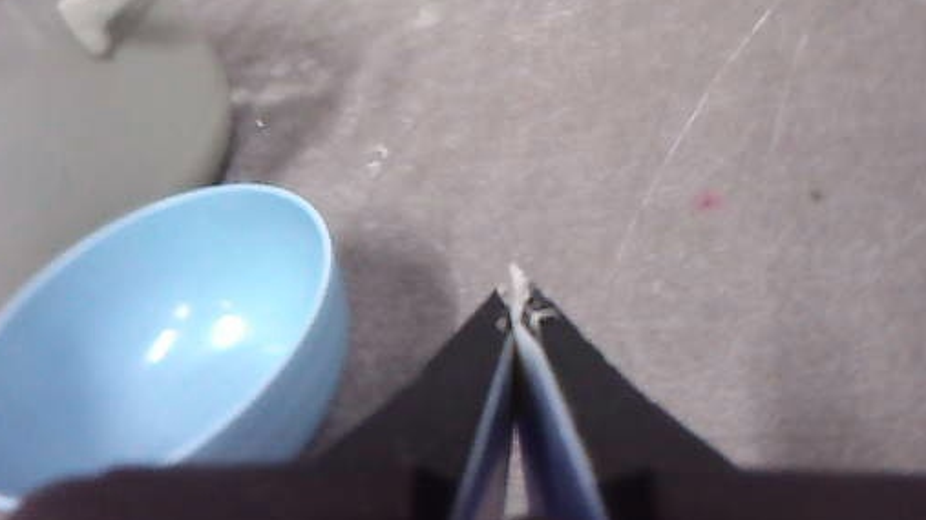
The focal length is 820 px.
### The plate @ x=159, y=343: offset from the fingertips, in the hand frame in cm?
Approximately 12.9 centimeters left, 10.1 centimeters down and 13.7 centimeters forward.

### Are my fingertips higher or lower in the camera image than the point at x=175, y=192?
The fingertips are lower in the camera image.

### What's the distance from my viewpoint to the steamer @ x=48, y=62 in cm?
Approximately 30.0 centimeters.

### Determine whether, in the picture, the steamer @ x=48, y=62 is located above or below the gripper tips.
The steamer @ x=48, y=62 appears above the gripper tips in the picture.

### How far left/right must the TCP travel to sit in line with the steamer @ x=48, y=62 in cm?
17.0 centimeters left, roughly.

